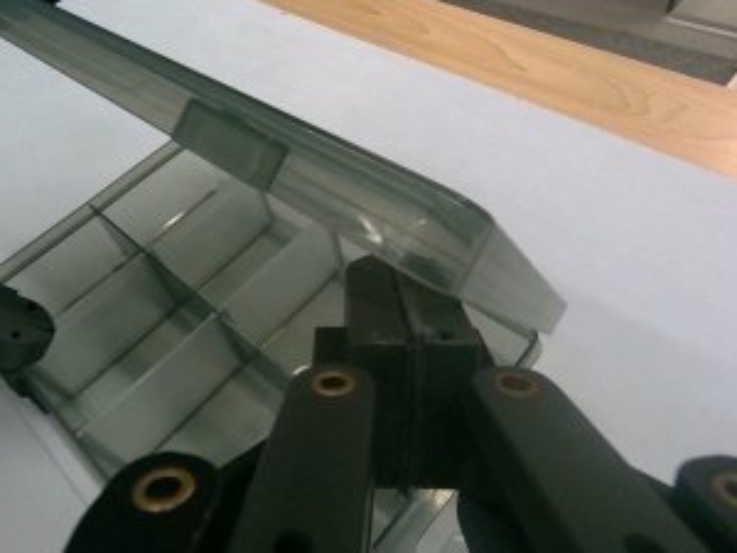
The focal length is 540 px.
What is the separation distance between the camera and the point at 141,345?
240 millimetres

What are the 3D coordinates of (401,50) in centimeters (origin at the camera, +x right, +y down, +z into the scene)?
(2.4, -16.6, 39.3)

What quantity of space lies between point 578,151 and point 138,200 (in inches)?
9.02

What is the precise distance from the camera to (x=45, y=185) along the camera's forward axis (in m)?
0.312

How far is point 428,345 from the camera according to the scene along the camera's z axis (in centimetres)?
7.8

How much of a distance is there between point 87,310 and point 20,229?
0.407 ft

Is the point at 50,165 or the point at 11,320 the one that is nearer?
the point at 11,320

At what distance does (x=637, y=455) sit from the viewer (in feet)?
0.651

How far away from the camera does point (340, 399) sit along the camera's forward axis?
2.68 inches

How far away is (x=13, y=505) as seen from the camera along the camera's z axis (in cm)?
20.4

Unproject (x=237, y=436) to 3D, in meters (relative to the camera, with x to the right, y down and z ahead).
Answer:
(-0.053, 0.064, 0.212)

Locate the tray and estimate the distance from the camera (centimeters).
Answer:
(178, 310), 24.9 centimeters

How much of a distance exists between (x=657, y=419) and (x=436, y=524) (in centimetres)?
10.1

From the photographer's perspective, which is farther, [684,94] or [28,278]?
[684,94]

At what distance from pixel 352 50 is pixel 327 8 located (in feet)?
0.332

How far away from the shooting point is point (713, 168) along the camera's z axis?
0.301 meters

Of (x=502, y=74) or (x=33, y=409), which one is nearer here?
(x=33, y=409)

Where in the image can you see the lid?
(313, 173)

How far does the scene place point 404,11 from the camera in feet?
1.392
